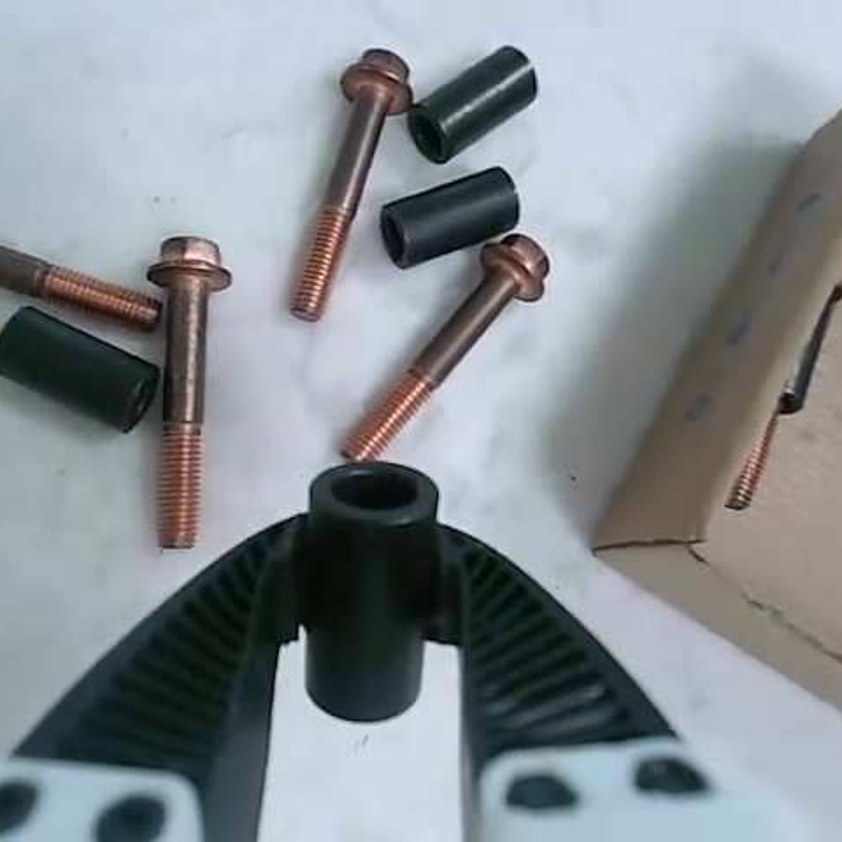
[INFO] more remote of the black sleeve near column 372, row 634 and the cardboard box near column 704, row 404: the cardboard box
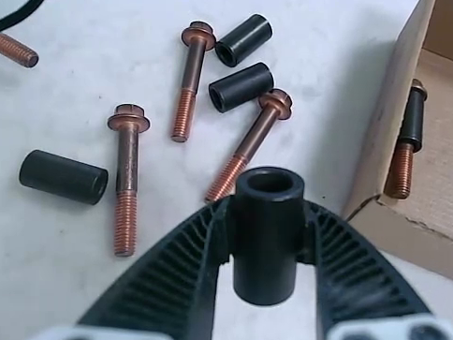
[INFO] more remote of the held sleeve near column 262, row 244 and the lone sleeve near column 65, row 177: the lone sleeve
